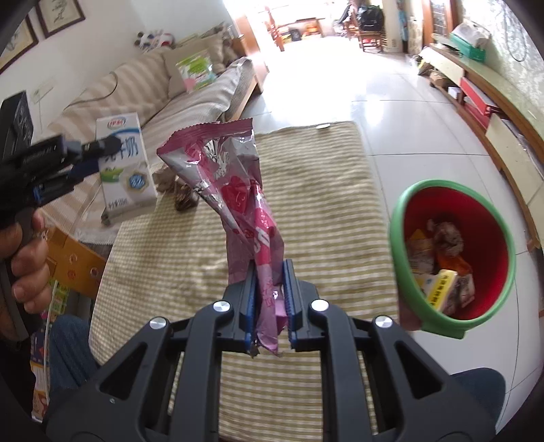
> farther from camera: the spot at (225, 309) or the pink snack wrapper @ (238, 200)?
the pink snack wrapper @ (238, 200)
> From the camera, how far is the spot at (187, 309), in metres?
0.251 m
> i need the depth for the spot at (322, 235)
Use metres.
0.260 m
